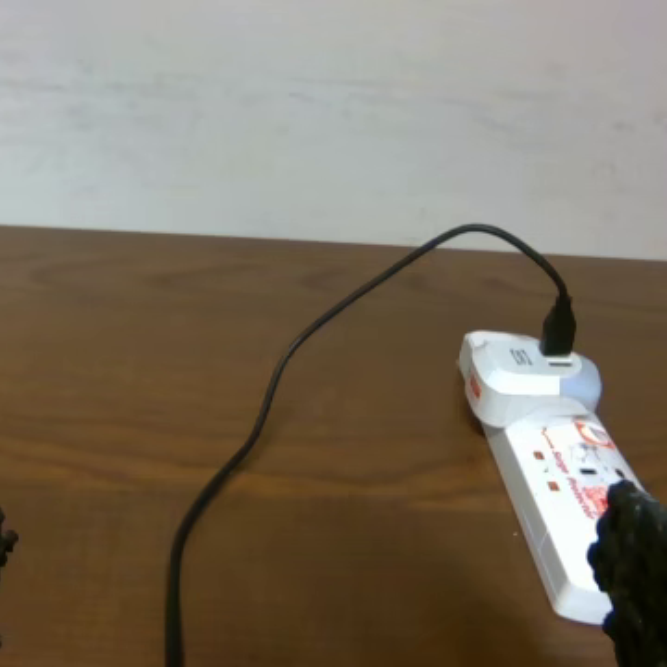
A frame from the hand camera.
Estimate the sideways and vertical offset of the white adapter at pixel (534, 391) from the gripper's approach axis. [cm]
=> 13.7 to the right, 9.7 down
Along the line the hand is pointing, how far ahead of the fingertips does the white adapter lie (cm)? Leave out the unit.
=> 21.7
